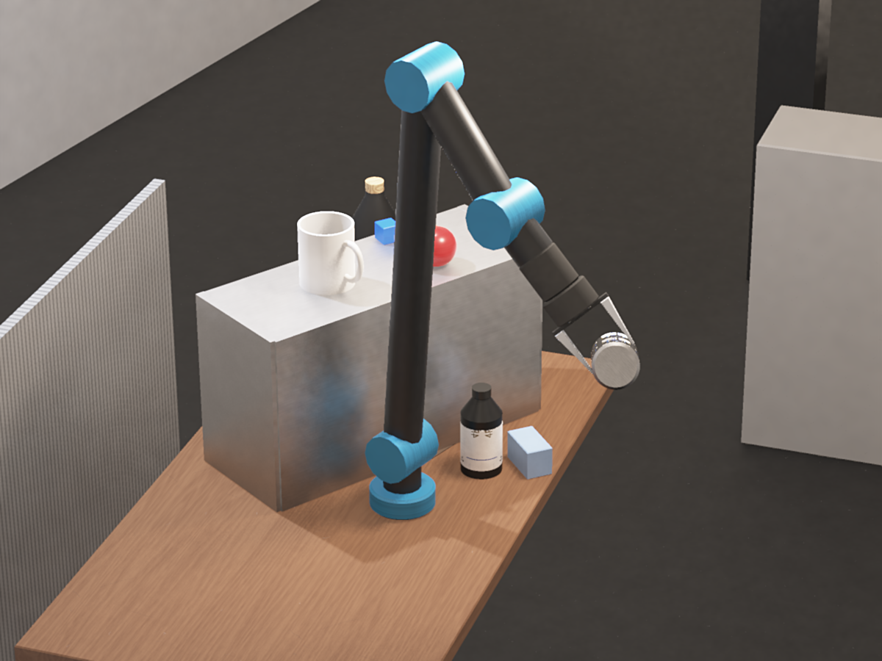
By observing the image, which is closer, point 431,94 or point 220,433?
point 431,94

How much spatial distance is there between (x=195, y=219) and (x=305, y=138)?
1.960ft

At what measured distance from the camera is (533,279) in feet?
12.500

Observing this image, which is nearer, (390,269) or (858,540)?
(390,269)

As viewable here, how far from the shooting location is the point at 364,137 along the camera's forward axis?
25.535ft

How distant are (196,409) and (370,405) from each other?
7.334 ft

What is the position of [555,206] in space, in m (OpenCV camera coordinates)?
(0.305, -0.330, 7.371)

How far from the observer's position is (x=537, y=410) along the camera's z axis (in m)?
4.449

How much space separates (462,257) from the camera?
4.290 m

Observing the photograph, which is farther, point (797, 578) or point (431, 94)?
point (797, 578)

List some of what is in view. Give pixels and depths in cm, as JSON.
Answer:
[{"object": "mug", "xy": [328, 253], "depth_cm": 414.5}, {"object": "bottle", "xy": [481, 435], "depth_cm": 422.7}]

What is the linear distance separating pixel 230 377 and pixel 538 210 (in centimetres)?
61.9

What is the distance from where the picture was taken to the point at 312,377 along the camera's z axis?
13.503 feet

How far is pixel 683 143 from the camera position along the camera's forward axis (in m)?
7.737

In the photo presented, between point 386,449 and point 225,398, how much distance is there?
0.891ft

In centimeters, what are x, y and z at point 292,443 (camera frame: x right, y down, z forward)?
(-22.2, 16.9, 414.0)

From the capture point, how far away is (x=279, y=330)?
13.376ft

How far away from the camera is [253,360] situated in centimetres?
409.9
